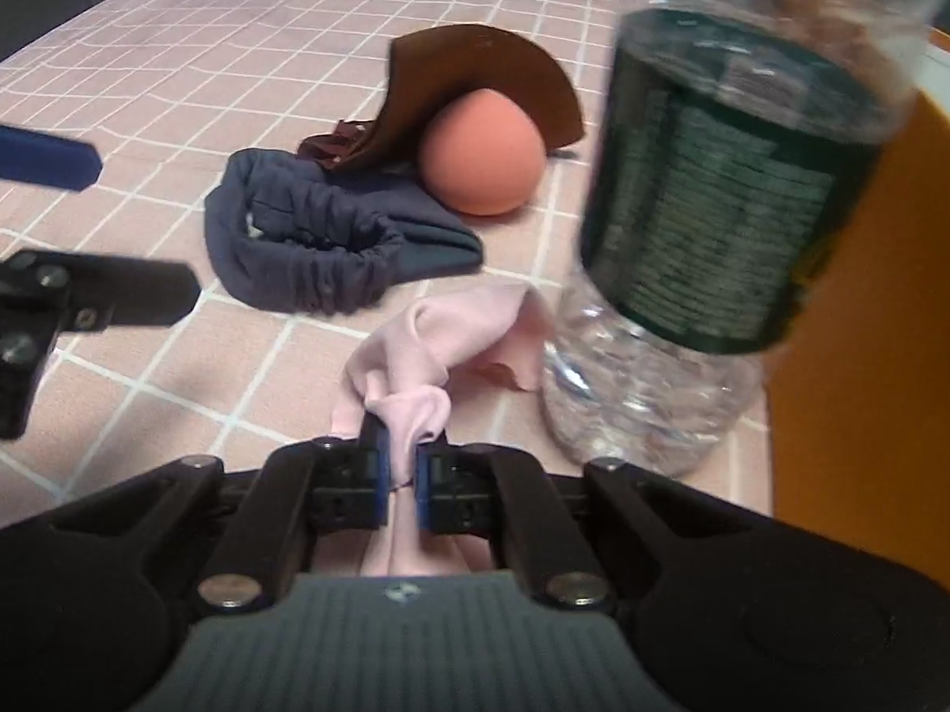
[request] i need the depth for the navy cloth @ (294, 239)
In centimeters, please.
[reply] 21.5 cm
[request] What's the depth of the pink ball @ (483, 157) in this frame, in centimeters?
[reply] 22.5 cm
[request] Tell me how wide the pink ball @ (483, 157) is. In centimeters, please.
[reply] 4.9 cm
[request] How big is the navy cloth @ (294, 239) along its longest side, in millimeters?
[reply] 109 mm
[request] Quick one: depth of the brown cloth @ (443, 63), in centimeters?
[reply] 20.3 cm
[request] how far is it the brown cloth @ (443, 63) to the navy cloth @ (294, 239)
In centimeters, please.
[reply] 8.4 cm
